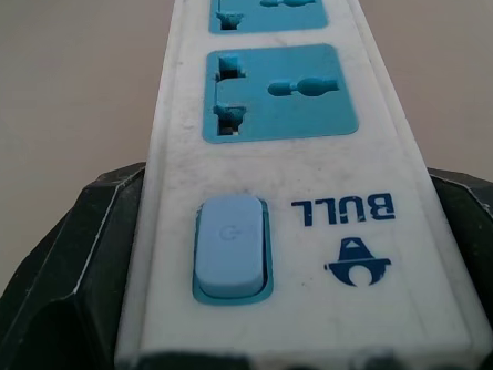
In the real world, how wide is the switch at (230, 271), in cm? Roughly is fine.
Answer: 1 cm
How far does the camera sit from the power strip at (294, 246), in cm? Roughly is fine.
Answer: 7 cm
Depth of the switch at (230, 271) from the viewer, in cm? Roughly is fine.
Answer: 7 cm
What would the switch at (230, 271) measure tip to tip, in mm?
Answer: 17 mm
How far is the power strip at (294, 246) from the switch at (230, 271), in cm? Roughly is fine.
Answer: 1 cm
